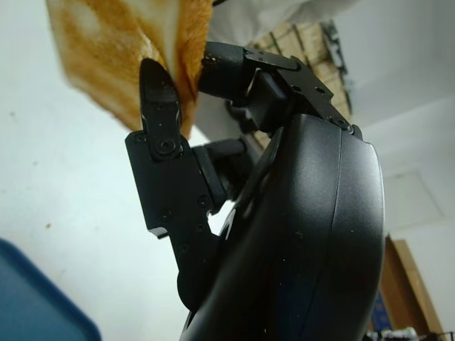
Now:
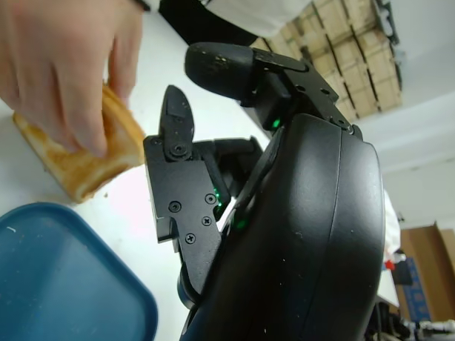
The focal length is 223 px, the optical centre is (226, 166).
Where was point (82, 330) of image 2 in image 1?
out of view
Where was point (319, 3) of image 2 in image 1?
[277, 35]
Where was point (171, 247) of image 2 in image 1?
[120, 274]
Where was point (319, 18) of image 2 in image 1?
[278, 49]
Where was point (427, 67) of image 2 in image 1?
[372, 95]
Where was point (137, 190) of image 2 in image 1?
[84, 217]
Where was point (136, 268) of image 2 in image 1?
[80, 299]
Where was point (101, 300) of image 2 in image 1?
[40, 333]
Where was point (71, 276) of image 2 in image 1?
[8, 310]
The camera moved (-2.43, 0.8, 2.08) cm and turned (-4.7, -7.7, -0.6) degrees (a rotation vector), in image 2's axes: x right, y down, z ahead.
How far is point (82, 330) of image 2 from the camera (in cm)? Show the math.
In image 1: out of view, so can't triangulate
Estimated depth ≈ 17.4 cm
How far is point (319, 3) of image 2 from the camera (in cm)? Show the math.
In image 1: (277, 35)
Lens distortion: small
Without the rotation = (277, 35) rotated by (4.7, 7.7, 0.6) degrees = (315, 3)
Parallax in x = 315 - 319 = -4 px, too small to triangulate
Estimated depth ≈ 226.1 cm
